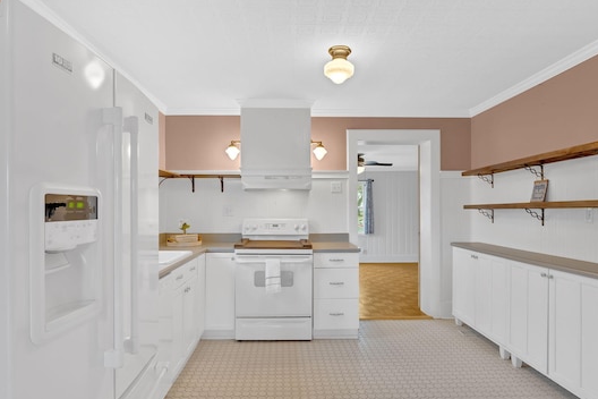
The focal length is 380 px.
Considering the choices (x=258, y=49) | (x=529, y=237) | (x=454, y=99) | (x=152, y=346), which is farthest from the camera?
(x=454, y=99)

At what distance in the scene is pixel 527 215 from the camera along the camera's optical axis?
3385 millimetres

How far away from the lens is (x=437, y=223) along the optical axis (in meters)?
4.35

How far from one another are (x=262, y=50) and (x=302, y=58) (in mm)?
332

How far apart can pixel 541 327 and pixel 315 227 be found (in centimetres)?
236

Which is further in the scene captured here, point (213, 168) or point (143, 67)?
point (213, 168)

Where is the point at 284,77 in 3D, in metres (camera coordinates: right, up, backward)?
(-0.12, 1.06, -3.33)

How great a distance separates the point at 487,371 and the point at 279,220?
2.41m

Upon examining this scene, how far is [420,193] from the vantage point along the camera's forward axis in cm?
472

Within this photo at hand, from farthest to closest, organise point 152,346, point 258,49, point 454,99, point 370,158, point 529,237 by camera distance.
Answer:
point 370,158 → point 454,99 → point 529,237 → point 258,49 → point 152,346

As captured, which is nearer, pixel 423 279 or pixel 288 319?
pixel 288 319

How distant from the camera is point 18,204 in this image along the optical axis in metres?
0.80

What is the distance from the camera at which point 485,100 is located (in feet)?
13.4

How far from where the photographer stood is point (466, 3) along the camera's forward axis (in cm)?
217

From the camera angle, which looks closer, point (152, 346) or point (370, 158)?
point (152, 346)

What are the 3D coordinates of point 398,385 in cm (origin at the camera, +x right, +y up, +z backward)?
(70, -132, -264)

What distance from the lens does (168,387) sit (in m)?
2.30

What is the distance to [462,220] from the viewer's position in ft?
14.4

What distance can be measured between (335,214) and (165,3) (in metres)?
2.82

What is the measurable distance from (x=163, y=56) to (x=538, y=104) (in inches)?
125

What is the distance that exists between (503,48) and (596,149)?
940 millimetres

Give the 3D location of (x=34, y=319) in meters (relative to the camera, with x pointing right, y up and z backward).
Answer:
(-0.58, -0.26, -0.81)

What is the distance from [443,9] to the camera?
2226mm
